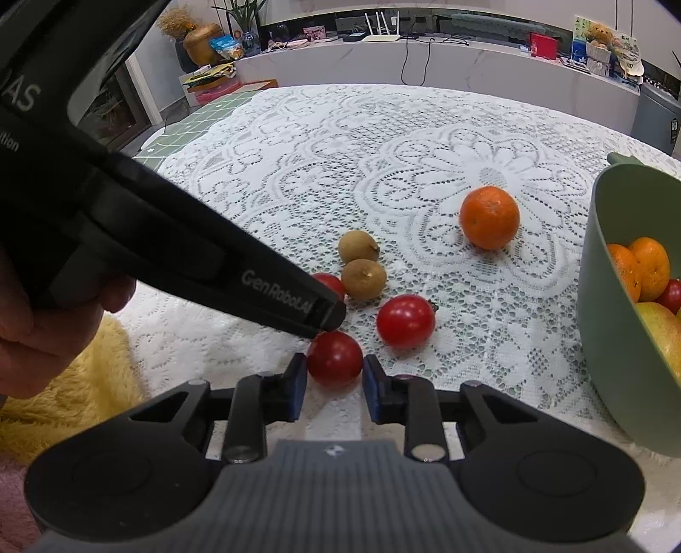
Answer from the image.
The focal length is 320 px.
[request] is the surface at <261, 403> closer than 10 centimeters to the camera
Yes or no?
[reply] Yes
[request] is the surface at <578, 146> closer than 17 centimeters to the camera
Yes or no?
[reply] No
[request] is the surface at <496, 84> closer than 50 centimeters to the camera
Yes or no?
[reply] No
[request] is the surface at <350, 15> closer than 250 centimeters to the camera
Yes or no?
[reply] Yes
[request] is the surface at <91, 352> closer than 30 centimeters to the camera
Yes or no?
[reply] Yes
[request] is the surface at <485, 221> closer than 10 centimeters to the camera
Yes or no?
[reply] No
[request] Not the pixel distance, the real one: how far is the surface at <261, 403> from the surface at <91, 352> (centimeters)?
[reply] 18.0
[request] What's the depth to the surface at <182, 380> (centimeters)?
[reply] 18.8
